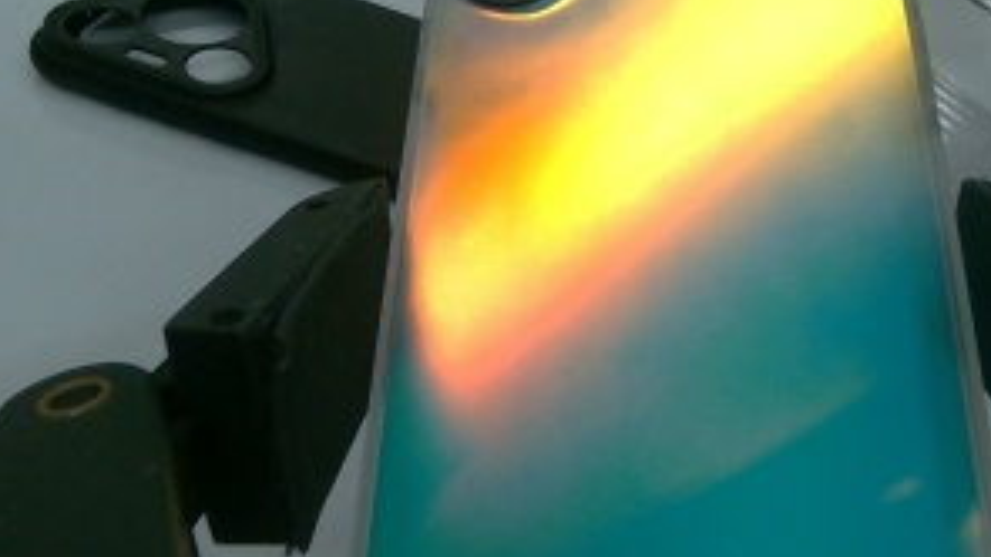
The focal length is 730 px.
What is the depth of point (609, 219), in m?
0.08
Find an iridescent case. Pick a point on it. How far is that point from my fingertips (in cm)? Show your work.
Where the fingertips would meet: pixel (661, 256), depth ≈ 11.2 cm
Iridescent case: pixel (676, 424), depth ≈ 7.3 cm
Forward = object depth - fingertip depth = 7.3 - 11.2 = -3.9 cm
Right of the fingertips ≈ -0.2 cm
Down from the fingertips ≈ 1.5 cm
Straight-line distance = √(forward² + right² + down²) = √((-3.9)² + (-0.2)² + 1.5²) = 4.2 cm
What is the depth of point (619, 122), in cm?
8.5
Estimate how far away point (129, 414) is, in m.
0.06
